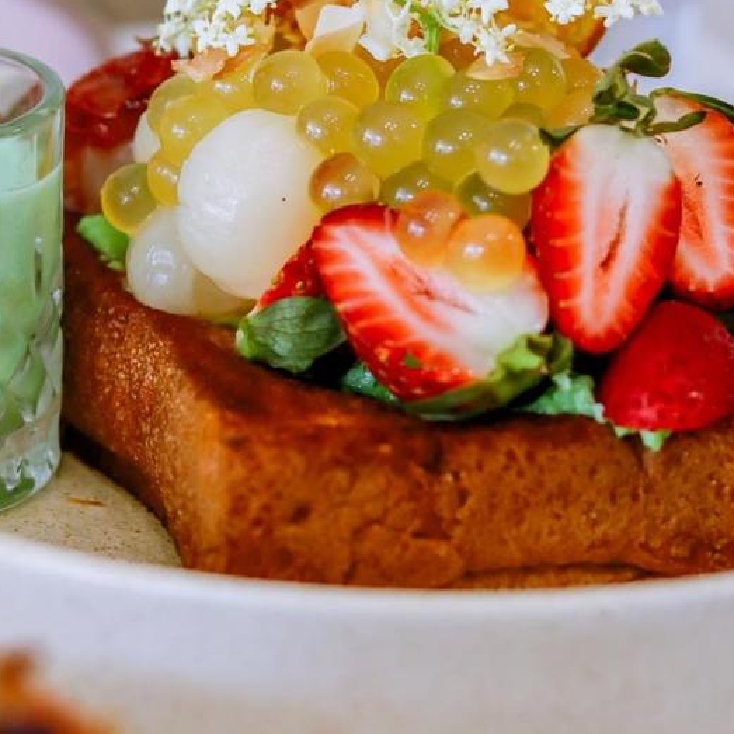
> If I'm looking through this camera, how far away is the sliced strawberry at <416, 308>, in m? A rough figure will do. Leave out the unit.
0.37
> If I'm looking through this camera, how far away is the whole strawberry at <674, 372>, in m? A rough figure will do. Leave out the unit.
0.38
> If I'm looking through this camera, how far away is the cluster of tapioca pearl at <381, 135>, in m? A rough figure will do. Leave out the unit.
0.40
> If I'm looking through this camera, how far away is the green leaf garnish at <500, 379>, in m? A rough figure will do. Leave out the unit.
0.37
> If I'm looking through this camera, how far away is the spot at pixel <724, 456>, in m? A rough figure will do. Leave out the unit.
0.39
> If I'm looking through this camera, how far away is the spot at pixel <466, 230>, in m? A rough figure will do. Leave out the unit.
0.38
